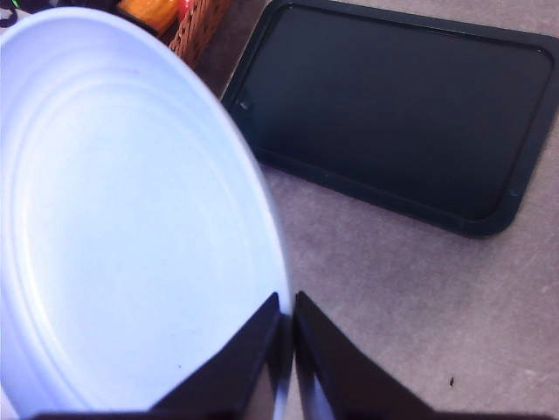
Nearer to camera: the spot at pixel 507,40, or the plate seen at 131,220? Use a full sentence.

Depth-wise, of the spot at pixel 507,40 and the plate seen at 131,220, the nearer is the plate seen at 131,220.

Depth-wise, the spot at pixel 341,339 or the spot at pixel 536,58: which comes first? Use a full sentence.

In the depth comparison of the spot at pixel 341,339 and the spot at pixel 536,58, the closer one is the spot at pixel 341,339.

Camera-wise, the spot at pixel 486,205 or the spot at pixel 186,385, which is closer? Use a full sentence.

The nearer to the camera, of the spot at pixel 486,205 and the spot at pixel 186,385, is the spot at pixel 186,385.

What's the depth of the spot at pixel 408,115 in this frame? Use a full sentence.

The estimated depth of the spot at pixel 408,115 from the camera is 317 mm.

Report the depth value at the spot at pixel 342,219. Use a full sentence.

The camera is separated from the spot at pixel 342,219 by 319 mm.

